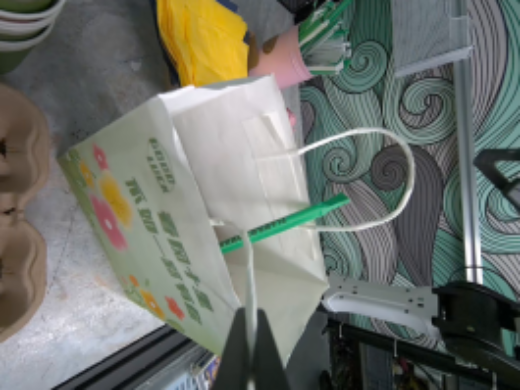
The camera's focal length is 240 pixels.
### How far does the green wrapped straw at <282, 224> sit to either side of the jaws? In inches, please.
1.5 inches to the right.

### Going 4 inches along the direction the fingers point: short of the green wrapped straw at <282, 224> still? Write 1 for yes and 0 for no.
1

